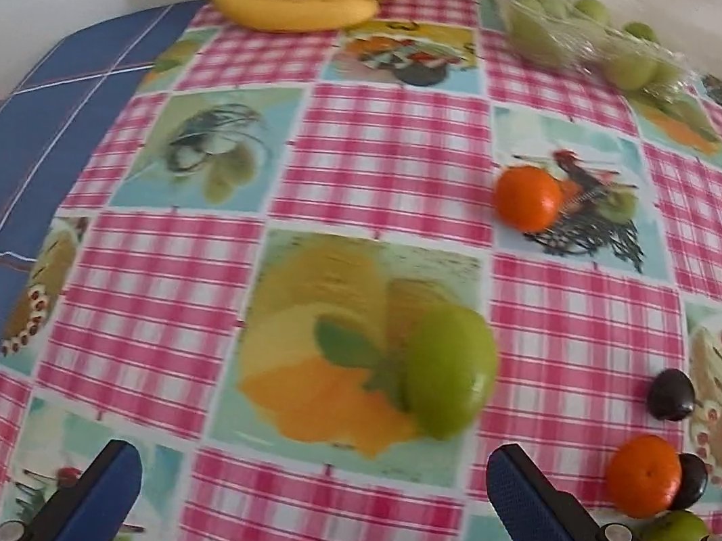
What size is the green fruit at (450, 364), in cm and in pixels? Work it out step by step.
Physical size ≈ 5.3 cm
Opposite edges: (450, 304), (450, 437)
Size in pixels = 437 − 304 = 133 px
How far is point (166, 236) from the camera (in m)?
0.23
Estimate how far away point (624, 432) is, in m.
0.15
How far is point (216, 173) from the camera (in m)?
0.25
